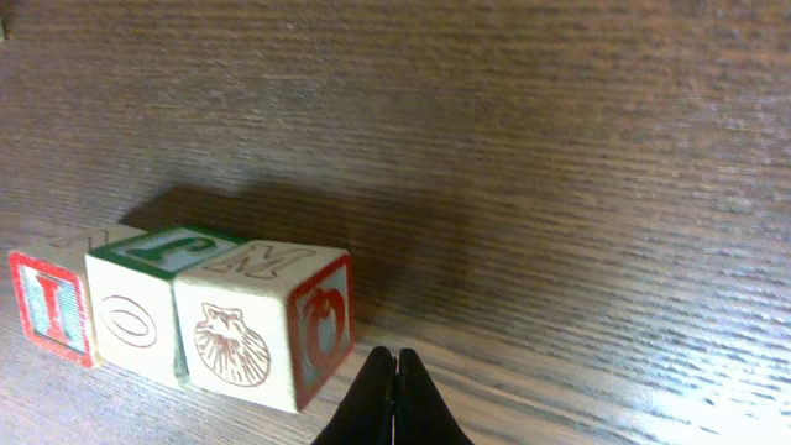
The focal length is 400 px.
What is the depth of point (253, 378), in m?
0.093
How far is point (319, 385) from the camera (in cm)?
9.8
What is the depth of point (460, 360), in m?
0.104
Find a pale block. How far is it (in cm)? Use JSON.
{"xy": [265, 300], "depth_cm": 8.6}
